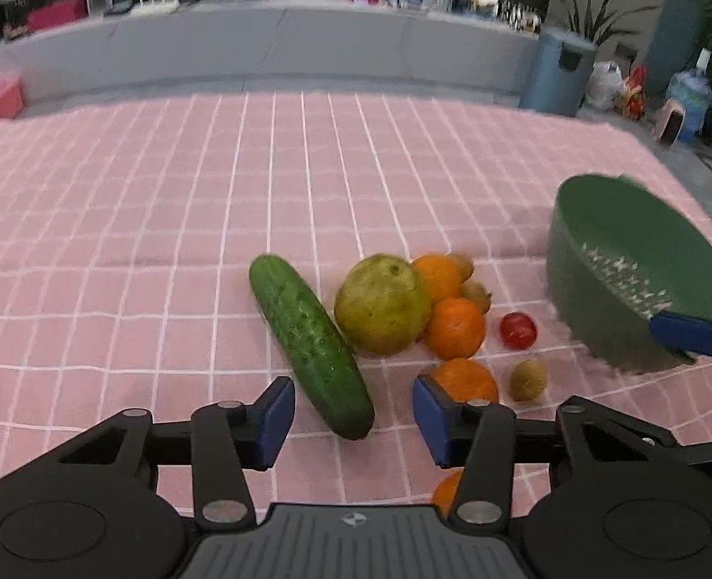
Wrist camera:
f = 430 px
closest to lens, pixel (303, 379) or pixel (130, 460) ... pixel (130, 460)
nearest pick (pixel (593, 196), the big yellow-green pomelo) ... the big yellow-green pomelo
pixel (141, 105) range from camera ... 52 cm
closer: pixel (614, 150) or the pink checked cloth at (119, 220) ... the pink checked cloth at (119, 220)
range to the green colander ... 38 cm
